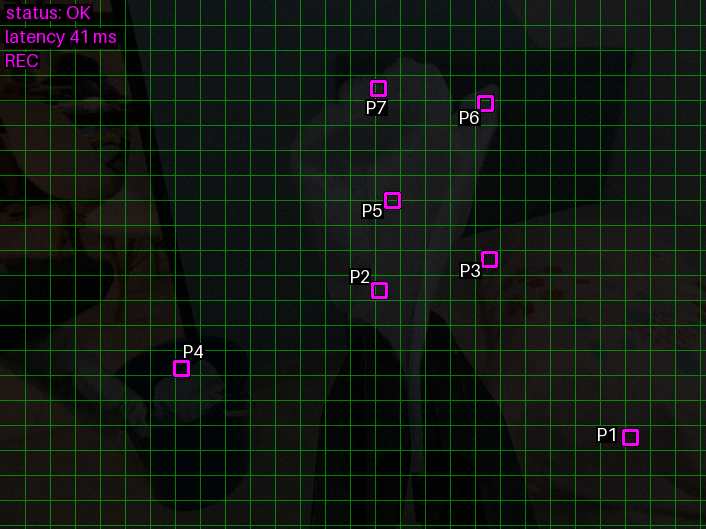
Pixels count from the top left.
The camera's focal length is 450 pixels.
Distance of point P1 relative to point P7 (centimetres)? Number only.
54.2
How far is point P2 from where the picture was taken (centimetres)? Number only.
8.6
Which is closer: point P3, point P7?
point P7
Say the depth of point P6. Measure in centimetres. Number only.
10.9
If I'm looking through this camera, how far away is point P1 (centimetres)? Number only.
49.6
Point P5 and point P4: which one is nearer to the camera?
point P5
